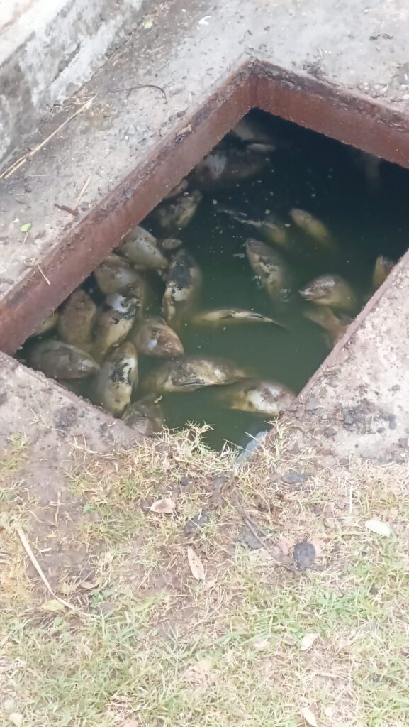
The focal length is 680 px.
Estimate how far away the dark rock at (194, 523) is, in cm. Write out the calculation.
Endpoints: (184, 532), (207, 514)
Physical size: about 11.9 cm
Apparent size = sqrt((207 - 184)^2 + (532 - 514)^2) = 29 px
Depth = focal length * physical size / apparent size = 680 * 11.9 / 29 = 279.0 cm
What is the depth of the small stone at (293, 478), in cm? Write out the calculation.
Endpoints: (282, 478), (306, 478)
Physical size: about 10.3 cm
Apparent size = 306 - 282 = 24 px
Depth = focal length * physical size / apparent size = 680 * 10.3 / 24 = 291.8 cm
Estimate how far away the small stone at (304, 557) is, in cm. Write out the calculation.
Endpoints: (304, 539), (304, 571)
Physical size: about 12.5 cm
Apparent size = 571 - 539 = 32 px
Depth = focal length * physical size / apparent size = 680 * 12.5 / 32 = 265.6 cm
